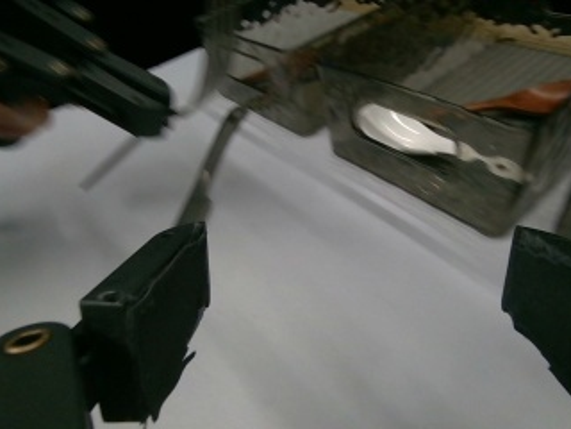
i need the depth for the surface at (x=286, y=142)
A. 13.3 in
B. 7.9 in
A

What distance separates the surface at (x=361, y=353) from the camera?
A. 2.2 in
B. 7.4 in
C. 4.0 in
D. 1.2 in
B

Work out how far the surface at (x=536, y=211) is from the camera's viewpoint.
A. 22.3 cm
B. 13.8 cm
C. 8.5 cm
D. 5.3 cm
A

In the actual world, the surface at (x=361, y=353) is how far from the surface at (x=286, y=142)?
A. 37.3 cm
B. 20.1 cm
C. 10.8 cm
B

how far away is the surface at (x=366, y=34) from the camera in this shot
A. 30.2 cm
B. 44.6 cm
A

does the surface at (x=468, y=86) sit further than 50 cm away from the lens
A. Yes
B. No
B

